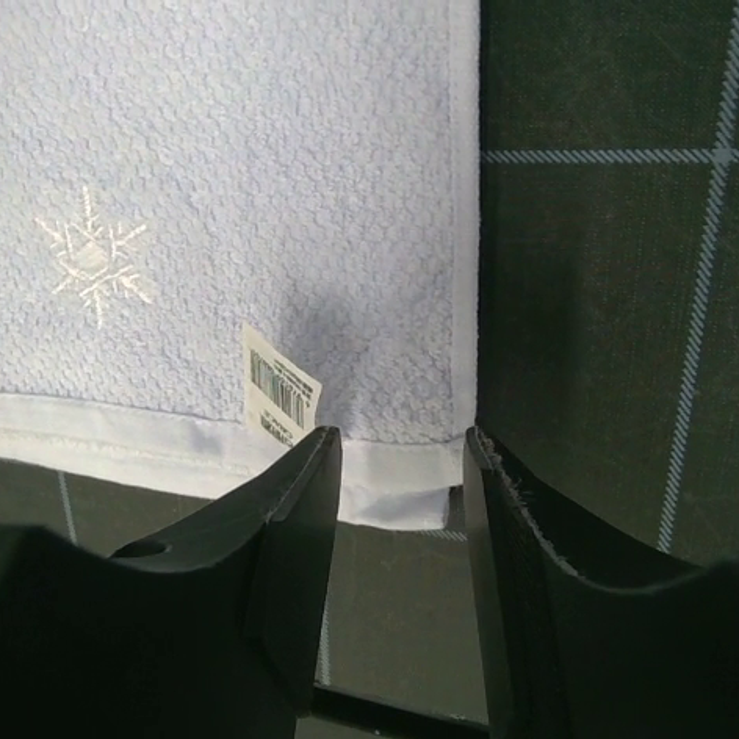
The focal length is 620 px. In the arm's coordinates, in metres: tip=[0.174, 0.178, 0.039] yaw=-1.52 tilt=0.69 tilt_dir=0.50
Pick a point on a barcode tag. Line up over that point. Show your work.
Barcode tag: at (281, 392)
Where the gripper would land: (430, 418)
Gap right in the image ~ -0.037 m
Gap up in the image ~ 0.009 m
Image right, in the arm's axes = (cos(yaw), sin(yaw)) = (cos(-1.52), sin(-1.52)) = (0.051, -0.999)
Image up, in the arm's axes = (-sin(yaw), cos(yaw)) = (0.999, 0.051)
Move = gap right * image right + gap up * image up = -0.037 * (0.051, -0.999) + 0.009 * (0.999, 0.051) = (0.007, 0.037) m
New position = tip + move = (0.174, 0.178) + (0.007, 0.037) = (0.181, 0.215) m
Distance to move = sqrt(0.007**2 + 0.037**2) = 0.038 m
Already lined up (within 0.02 m)? 0.038 >= 0.02, so no
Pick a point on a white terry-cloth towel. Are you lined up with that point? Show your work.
White terry-cloth towel: at (149, 179)
Where the gripper would land: (430, 418)
Gap right in the image ~ -0.086 m
Gap up in the image ~ 0.064 m
Image right, in the arm's axes = (cos(yaw), sin(yaw)) = (cos(-1.52), sin(-1.52)) = (0.051, -0.999)
Image up, in the arm's axes = (-sin(yaw), cos(yaw)) = (0.999, 0.051)
Move = gap right * image right + gap up * image up = -0.086 * (0.051, -0.999) + 0.064 * (0.999, 0.051) = (0.060, 0.089) m
New position = tip + move = (0.174, 0.178) + (0.060, 0.089) = (0.234, 0.267) m
Distance to move = sqrt(0.060**2 + 0.089**2) = 0.107 m
Lined up (within 0.02 m)? 0.107 >= 0.02, so no
